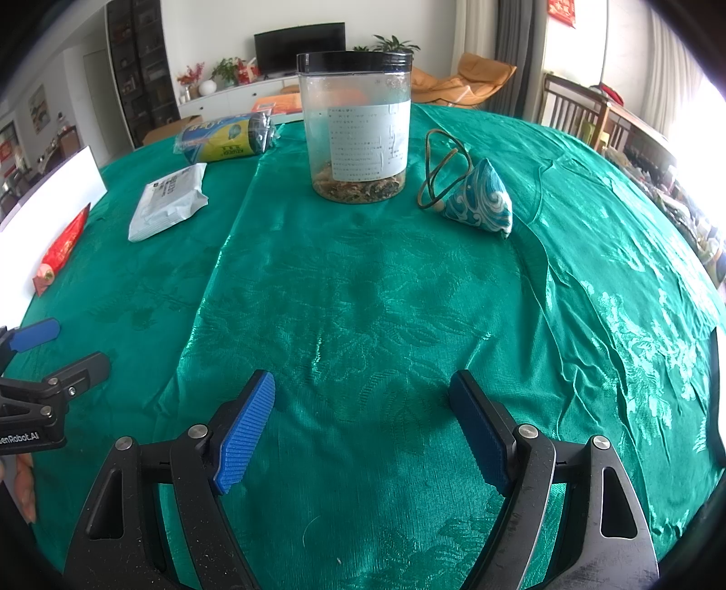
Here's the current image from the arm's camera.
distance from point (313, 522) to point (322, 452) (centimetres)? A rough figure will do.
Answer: 3 centimetres.
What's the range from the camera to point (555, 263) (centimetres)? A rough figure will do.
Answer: 16 centimetres.
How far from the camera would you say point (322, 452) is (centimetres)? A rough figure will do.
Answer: 10 centimetres.
